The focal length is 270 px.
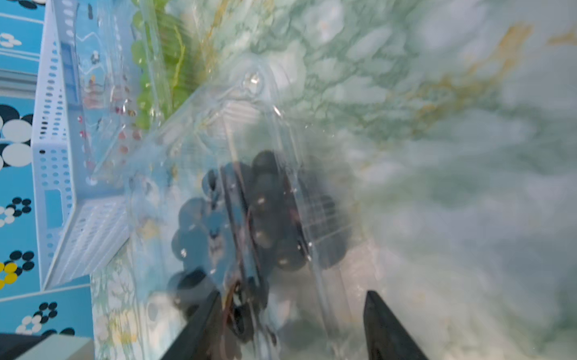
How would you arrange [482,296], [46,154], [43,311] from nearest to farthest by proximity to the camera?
[482,296] → [46,154] → [43,311]

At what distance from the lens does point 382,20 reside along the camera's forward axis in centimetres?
12.2

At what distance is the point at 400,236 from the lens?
0.412 feet

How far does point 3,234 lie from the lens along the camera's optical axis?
1.746ft

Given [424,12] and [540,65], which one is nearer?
[540,65]

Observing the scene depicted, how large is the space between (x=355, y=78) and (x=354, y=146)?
32mm

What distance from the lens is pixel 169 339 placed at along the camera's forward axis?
29.1 cm

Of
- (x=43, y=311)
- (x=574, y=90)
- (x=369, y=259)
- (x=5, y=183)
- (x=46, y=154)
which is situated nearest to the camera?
(x=574, y=90)

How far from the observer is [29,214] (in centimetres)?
56.0

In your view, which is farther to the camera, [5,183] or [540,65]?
[5,183]

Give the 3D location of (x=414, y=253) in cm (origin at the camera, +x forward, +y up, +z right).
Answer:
(12.2, -2.9, 5.5)

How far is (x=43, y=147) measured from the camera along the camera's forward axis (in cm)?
48.0

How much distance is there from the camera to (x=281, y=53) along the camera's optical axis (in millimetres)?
164

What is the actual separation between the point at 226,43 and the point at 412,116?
5.97 inches

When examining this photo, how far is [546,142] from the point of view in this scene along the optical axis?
91mm

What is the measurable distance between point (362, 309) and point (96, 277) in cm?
55.0

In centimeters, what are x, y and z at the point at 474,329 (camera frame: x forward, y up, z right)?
(11.0, -5.3, 7.2)

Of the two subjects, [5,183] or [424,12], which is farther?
[5,183]

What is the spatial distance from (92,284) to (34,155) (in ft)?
0.822

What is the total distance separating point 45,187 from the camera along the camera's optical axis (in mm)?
465

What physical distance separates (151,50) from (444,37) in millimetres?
222

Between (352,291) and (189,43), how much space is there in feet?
0.730

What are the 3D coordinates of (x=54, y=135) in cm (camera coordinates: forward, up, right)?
(47.7, 7.7, -42.4)
